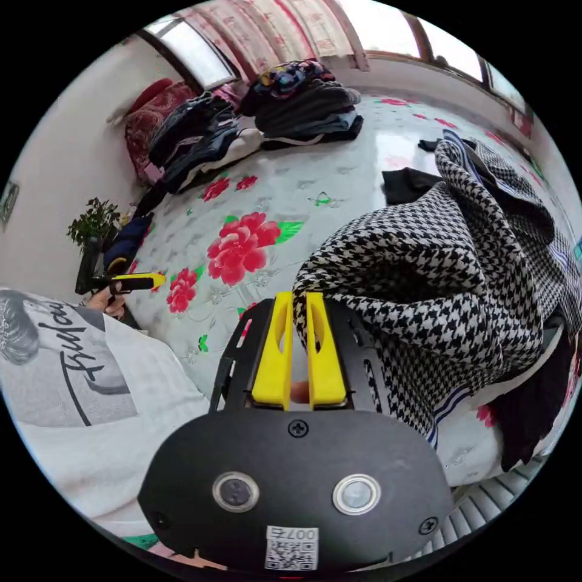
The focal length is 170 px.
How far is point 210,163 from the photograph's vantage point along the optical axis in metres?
0.518

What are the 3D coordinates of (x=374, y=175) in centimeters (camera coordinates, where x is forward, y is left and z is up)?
(32.4, -20.9, 29.9)

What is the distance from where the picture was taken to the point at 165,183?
0.557 meters

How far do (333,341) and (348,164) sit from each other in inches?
19.33

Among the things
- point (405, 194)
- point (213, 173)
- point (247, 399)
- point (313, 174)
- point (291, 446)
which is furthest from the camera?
point (213, 173)

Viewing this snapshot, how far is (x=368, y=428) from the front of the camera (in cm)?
4.1

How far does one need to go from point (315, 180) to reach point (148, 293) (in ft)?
1.986

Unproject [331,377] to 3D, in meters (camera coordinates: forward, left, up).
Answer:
(0.064, -0.018, -0.033)

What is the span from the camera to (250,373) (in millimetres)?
68

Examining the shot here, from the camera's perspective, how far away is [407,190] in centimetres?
27.1

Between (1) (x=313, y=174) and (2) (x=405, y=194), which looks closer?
(2) (x=405, y=194)

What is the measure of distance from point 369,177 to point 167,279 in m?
0.613

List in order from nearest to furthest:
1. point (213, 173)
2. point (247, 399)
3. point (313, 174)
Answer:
point (247, 399) → point (313, 174) → point (213, 173)

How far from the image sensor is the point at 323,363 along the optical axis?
0.230 feet

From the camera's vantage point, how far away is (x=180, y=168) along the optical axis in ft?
1.661

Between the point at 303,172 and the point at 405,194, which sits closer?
the point at 405,194

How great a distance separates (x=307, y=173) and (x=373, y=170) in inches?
7.02

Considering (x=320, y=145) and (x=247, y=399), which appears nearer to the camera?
(x=247, y=399)

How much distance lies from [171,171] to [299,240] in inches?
28.22

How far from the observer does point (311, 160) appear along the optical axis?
1.341 ft

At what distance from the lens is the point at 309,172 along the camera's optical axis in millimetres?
391

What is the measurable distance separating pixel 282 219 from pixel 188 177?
0.584 metres

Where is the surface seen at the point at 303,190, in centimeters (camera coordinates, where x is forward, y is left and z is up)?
(37.3, -3.5, 26.6)
